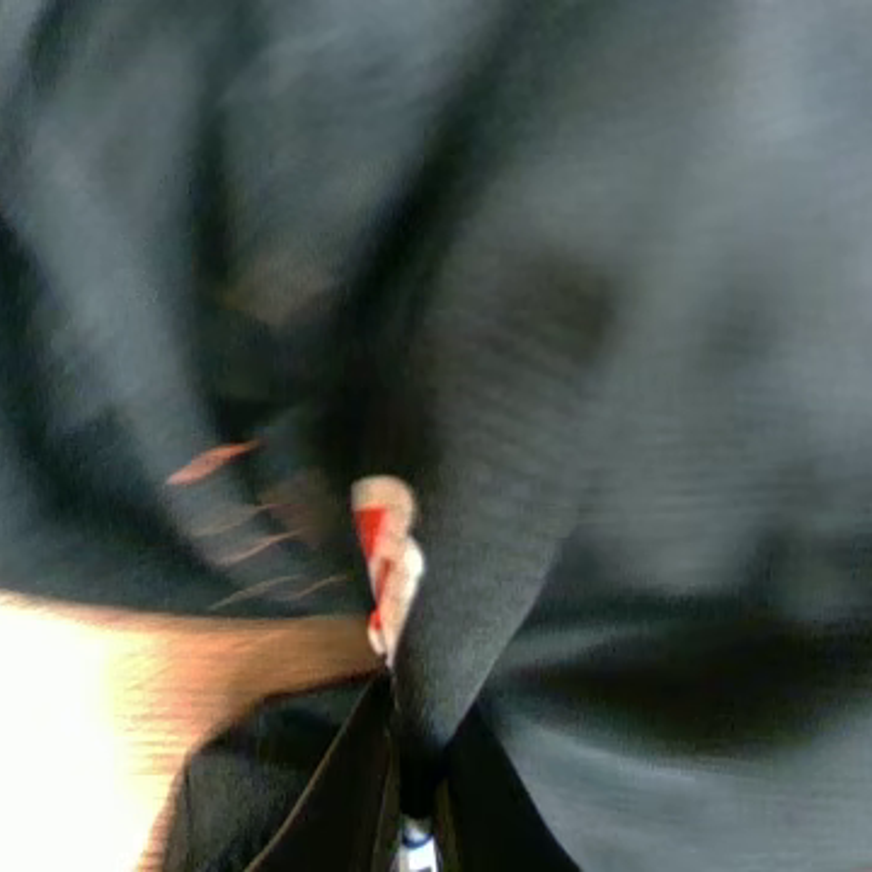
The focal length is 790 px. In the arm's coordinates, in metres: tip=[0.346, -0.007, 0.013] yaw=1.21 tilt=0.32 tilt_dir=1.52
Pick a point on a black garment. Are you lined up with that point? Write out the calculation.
Black garment: pixel (647, 267)
Where the gripper would land: (366, 601)
Gap right in the picture ≈ 0.045 m
Gap up in the picture ≈ 0.048 m
Picture right, in the arm's axes = (cos(yaw), sin(yaw)) = (cos(1.21), sin(1.21)) = (0.353, 0.936)
Picture up, in the arm's axes = (-sin(yaw), cos(yaw)) = (-0.936, 0.353)
Move = gap right × picture right + gap up × picture up = 0.045 × (0.353, 0.936) + 0.048 × (-0.936, 0.353) = (-0.029, 0.059) m
Target = tip + move = (0.346, -0.007) + (-0.029, 0.059) = (0.317, 0.052) m
Distance to move = √((-0.029)² + 0.059²) = 0.066 m
Lined up (within 0.02 m)? 0.066 ≥ 0.02, so no
